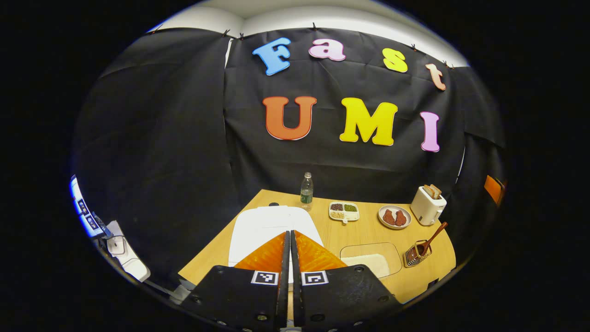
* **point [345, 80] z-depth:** 64.3 cm
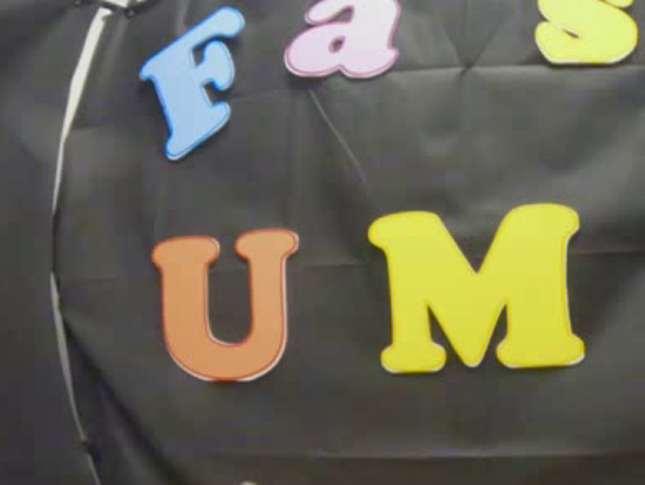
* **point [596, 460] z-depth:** 73.3 cm
